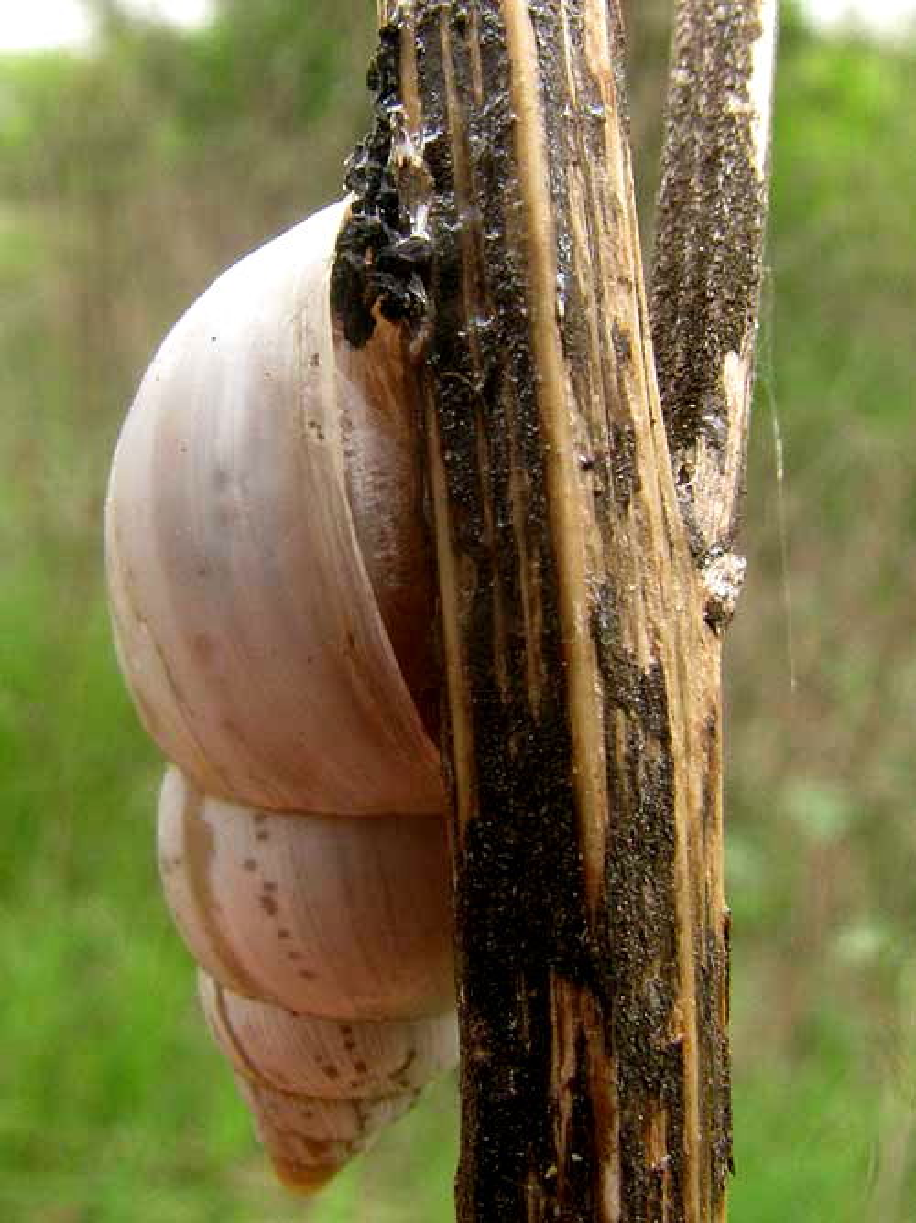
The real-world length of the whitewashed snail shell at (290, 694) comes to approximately 3 centimeters.
